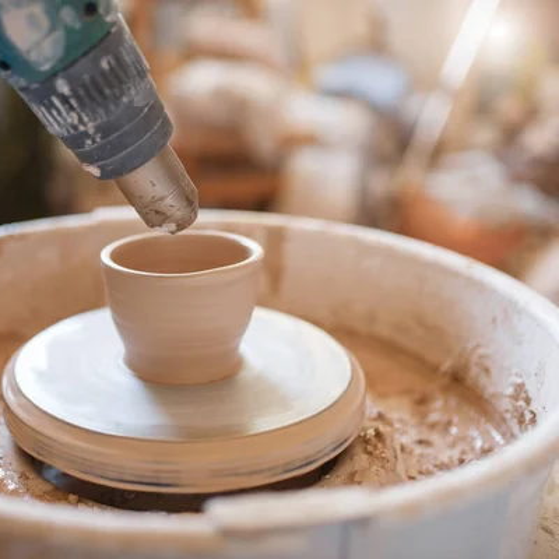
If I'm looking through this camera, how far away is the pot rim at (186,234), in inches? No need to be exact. 27 in
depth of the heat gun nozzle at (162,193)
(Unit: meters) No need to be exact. 0.61 m
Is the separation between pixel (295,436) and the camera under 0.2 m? no
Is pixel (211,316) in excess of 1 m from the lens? no
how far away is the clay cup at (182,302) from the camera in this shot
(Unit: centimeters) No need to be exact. 63 cm
